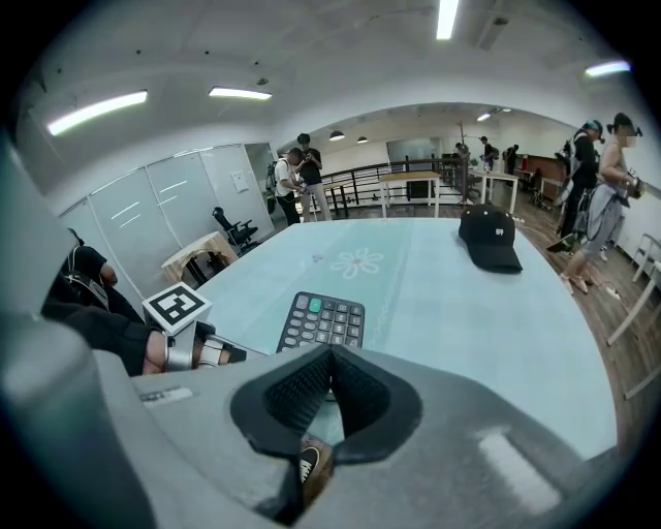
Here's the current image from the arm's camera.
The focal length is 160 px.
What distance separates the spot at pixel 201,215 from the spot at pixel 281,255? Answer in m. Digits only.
3.11
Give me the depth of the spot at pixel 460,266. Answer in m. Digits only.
0.34
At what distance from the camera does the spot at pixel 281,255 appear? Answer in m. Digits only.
0.62
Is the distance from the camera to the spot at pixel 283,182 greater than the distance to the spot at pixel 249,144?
no
